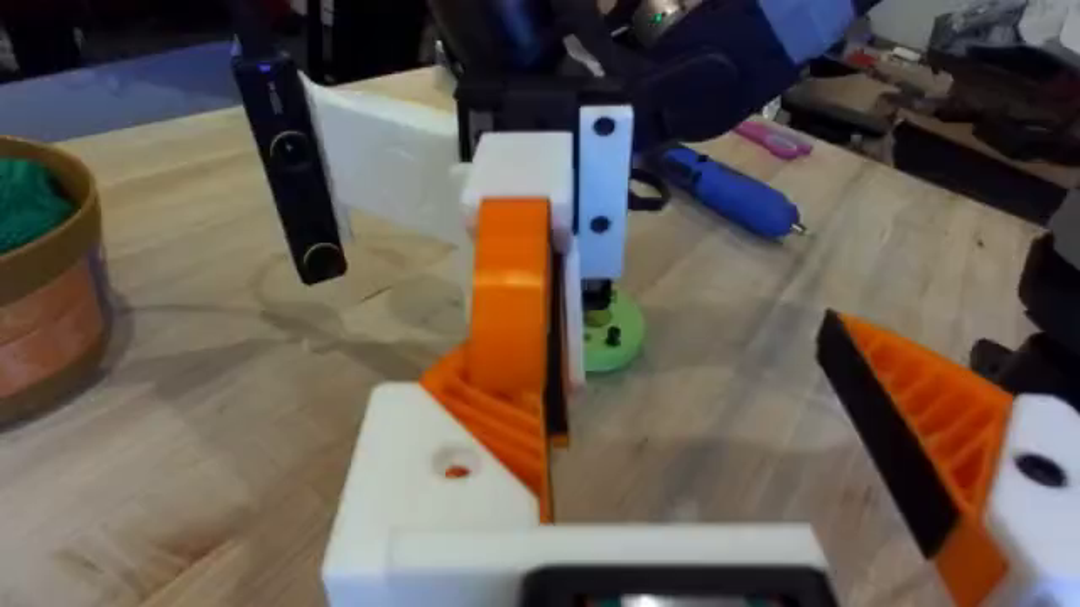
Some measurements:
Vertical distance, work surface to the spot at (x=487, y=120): 7 in
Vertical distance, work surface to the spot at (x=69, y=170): 4 in
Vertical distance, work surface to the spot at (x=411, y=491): 8 in
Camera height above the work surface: 11 in
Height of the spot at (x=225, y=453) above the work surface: 0 in
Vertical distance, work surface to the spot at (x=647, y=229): 0 in
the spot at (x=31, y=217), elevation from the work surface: 3 in
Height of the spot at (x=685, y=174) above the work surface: 1 in
